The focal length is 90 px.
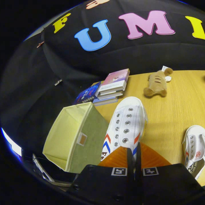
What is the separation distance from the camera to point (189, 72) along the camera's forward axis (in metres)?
0.388

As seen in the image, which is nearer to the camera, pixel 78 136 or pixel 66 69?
pixel 78 136

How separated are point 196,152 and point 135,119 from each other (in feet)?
0.619

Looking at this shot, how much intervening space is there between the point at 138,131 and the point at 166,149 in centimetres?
20.1

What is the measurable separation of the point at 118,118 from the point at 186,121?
0.904 ft

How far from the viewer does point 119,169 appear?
6.1cm

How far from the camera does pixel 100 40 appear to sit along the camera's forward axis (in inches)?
23.85

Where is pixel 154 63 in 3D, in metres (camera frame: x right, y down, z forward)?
(0.368, -0.358, 0.584)

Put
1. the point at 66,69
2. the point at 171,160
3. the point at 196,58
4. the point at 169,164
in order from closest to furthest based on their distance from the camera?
the point at 169,164 → the point at 171,160 → the point at 196,58 → the point at 66,69

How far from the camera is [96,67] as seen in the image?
0.852m

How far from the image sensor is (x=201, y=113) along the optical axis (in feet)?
0.653

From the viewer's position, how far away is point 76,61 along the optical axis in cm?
87.9

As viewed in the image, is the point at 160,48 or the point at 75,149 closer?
the point at 75,149

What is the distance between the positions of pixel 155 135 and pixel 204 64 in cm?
76.1

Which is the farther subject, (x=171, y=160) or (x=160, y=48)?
(x=160, y=48)

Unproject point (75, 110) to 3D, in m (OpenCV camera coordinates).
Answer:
(-0.120, 0.037, 0.401)

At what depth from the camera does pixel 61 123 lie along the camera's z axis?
1.317ft

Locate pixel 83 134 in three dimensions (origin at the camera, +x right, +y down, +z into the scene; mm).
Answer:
(-63, 103, 260)

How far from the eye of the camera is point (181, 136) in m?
0.203

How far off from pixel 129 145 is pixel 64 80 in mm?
1207

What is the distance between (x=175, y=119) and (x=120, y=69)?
2.170 ft

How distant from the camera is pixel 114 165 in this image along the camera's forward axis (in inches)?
2.94

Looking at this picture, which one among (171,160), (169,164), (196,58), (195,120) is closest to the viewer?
(169,164)
